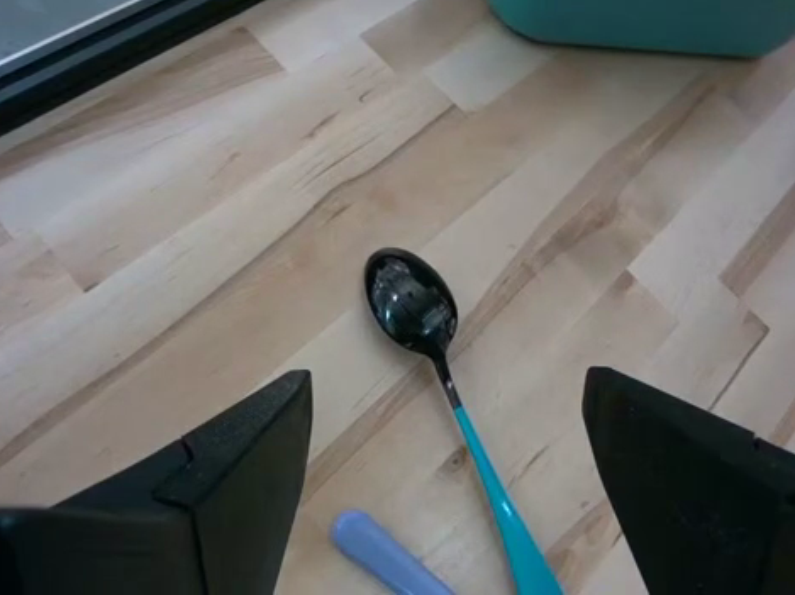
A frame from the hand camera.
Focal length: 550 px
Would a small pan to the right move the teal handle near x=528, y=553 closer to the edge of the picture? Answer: no
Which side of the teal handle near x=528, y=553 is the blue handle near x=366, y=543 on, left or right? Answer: left
